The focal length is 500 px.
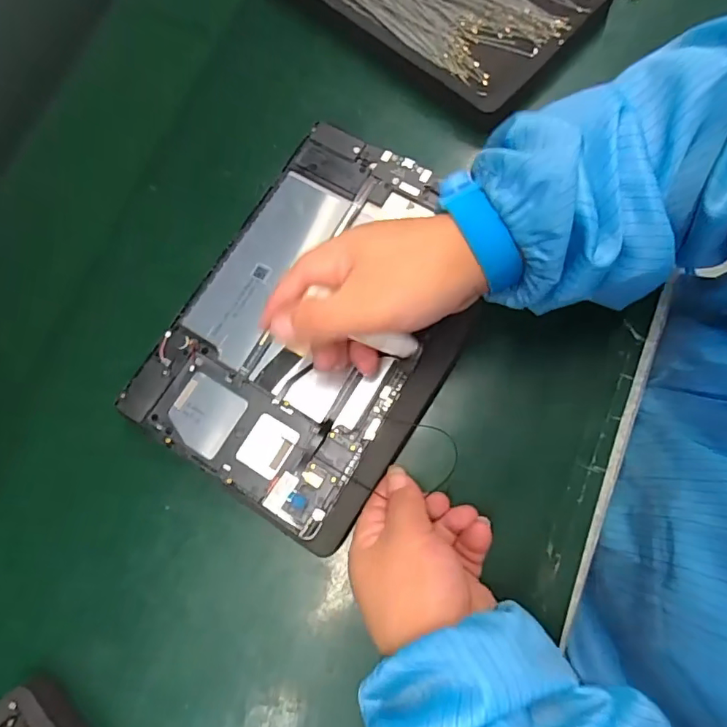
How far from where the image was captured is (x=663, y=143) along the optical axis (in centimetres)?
21.9

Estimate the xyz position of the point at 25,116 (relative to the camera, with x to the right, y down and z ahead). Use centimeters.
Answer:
(-46.7, -34.2, 69.5)

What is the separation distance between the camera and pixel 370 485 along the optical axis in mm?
298

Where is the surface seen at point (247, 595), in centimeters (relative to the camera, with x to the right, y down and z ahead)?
(-7.2, 14.3, 30.9)

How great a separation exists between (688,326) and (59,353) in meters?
0.42

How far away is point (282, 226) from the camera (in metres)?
0.34

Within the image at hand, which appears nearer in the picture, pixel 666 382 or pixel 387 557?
pixel 387 557

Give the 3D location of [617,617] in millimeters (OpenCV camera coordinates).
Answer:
(145, 145, 287)

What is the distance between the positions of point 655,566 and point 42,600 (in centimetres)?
35.6

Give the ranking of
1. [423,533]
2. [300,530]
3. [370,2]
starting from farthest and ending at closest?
[370,2]
[300,530]
[423,533]

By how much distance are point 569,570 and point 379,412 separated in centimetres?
14.5

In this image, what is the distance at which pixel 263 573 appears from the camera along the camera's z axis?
1.020ft

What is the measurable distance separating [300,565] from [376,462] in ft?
0.26

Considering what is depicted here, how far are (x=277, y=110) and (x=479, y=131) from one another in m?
0.16

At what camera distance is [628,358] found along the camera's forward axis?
326mm

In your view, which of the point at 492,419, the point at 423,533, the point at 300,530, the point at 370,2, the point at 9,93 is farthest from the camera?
the point at 9,93

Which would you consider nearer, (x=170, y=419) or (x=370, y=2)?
(x=170, y=419)

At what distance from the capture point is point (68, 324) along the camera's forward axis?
36.4cm

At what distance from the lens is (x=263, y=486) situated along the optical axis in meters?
0.30

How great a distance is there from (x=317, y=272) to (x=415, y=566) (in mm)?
150

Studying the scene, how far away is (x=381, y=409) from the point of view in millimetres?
303

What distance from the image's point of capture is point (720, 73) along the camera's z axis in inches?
7.97

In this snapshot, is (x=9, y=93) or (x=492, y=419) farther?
(x=9, y=93)
